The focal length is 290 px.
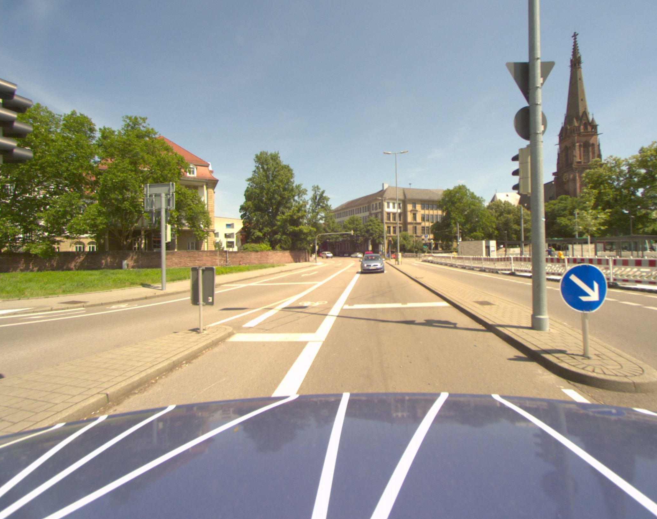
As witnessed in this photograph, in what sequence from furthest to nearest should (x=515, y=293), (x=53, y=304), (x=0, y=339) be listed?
(x=53, y=304) → (x=515, y=293) → (x=0, y=339)

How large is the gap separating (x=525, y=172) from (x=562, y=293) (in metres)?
2.42

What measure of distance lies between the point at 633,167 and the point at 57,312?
82513mm

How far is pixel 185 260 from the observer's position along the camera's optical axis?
40.9 meters

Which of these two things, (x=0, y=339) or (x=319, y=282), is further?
(x=319, y=282)

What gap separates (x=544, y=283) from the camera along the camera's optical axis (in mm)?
4419

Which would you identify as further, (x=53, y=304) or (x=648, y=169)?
(x=648, y=169)

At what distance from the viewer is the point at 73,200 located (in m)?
31.9

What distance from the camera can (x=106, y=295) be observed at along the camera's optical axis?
13.6 metres

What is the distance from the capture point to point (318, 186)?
58.0m

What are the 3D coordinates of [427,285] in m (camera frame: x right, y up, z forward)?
(4.21, -1.07, 11.99)

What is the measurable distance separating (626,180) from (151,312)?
7326 centimetres

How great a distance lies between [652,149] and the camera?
4578 cm

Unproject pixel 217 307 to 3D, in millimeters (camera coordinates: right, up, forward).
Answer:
(-3728, -1631, 10288)

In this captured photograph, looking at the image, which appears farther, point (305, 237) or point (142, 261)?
point (305, 237)

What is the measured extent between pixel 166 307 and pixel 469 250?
119ft

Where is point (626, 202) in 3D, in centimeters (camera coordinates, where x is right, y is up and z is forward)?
(5821, 1114, 5237)

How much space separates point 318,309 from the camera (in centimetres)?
899

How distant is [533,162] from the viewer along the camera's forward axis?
454 centimetres

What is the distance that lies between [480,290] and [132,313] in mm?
12183

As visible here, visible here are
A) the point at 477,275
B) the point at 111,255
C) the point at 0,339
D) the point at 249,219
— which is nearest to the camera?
the point at 0,339

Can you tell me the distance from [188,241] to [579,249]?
187 feet

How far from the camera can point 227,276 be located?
75.9ft
